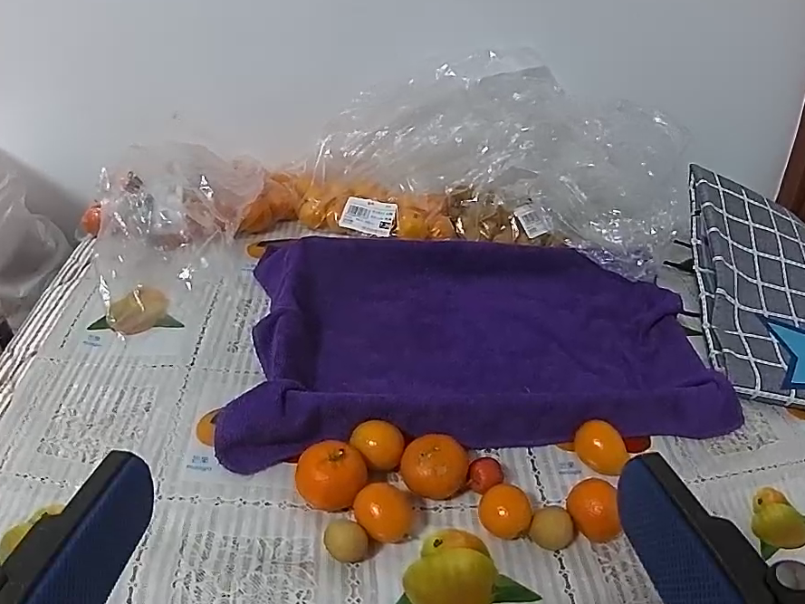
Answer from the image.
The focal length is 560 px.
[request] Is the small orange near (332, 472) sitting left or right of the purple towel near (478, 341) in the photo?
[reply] Left.
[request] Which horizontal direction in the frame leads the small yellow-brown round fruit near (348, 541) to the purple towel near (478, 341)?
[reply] Right.
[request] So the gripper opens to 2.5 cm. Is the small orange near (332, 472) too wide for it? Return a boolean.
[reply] True
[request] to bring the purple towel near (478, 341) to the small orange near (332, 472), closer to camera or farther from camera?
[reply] Closer.
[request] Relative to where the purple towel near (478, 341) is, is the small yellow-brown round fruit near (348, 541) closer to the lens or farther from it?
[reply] Closer.
